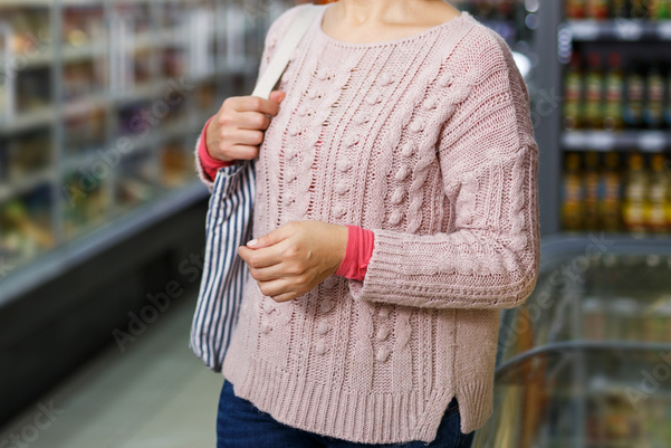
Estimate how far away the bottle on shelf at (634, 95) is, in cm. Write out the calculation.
Edges: (635, 69), (633, 127)
Actual size ≈ 29.6 cm
Size in pixels = sqrt((635 - 633)^2 + (127 - 69)^2) = 58 px
Focal length ≈ 1060 px
Depth = focal length * actual size / size in pixels = 1060 * 29.6 / 58 = 541.0 cm
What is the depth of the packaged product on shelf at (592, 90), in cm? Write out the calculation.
Edges: (594, 51), (592, 127)
Actual size ≈ 38.9 cm
Size in pixels = sqrt((594 - 592)^2 + (127 - 51)^2) = 76 px
Depth = focal length * actual size / size in pixels = 1060 * 38.9 / 76 = 542.6 cm
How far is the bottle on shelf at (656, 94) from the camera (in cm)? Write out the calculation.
Edges: (656, 68), (654, 128)
Actual size ≈ 30.8 cm
Size in pixels = sqrt((656 - 654)^2 + (128 - 68)^2) = 60 px
Depth = focal length * actual size / size in pixels = 1060 * 30.8 / 60 = 544.1 cm
